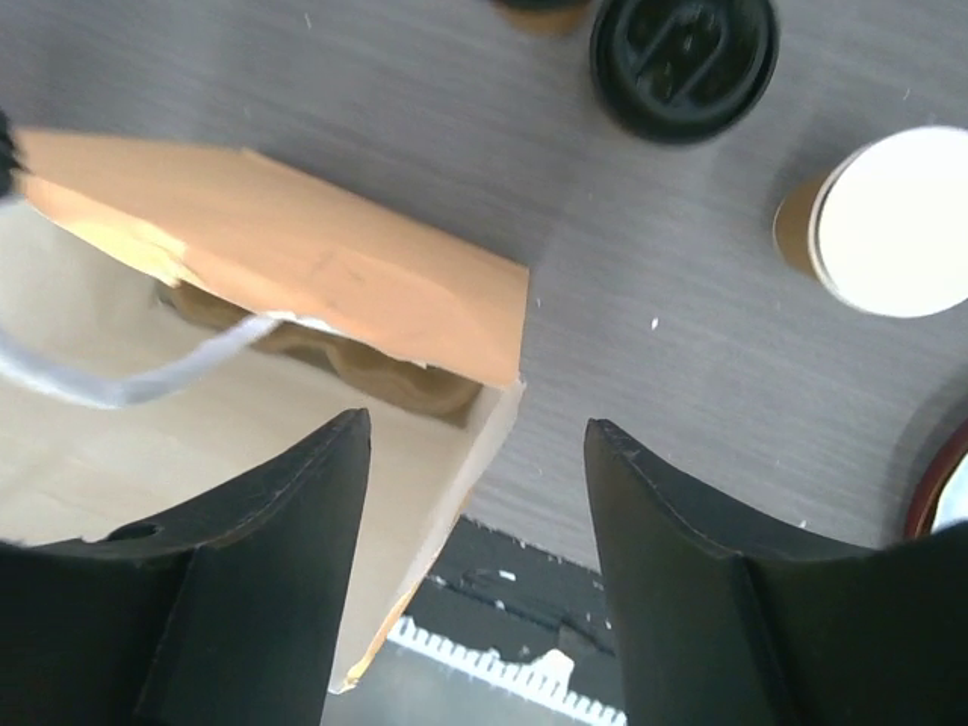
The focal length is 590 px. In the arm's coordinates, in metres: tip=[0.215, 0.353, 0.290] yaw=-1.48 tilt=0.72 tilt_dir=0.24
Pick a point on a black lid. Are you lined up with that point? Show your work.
Black lid: pixel (681, 67)
Where the gripper would land if lowered vertically: (531, 324)
Error right in the picture ≈ 0.075 m
Error up in the picture ≈ 0.135 m
Picture right, in the arm's axes = (cos(yaw), sin(yaw)) = (cos(-1.48), sin(-1.48)) = (0.091, -0.996)
Picture up, in the arm's axes = (-sin(yaw), cos(yaw)) = (0.996, 0.091)
Move = error right · picture right + error up · picture up = 0.075 · (0.091, -0.996) + 0.135 · (0.996, 0.091) = (0.141, -0.062) m
Goal = tip + move = (0.215, 0.353) + (0.141, -0.062) = (0.356, 0.291) m
Distance to move = √(0.141² + (-0.062)²) = 0.154 m
Lined up (within 0.02 m)? 0.154 ≥ 0.02, so no
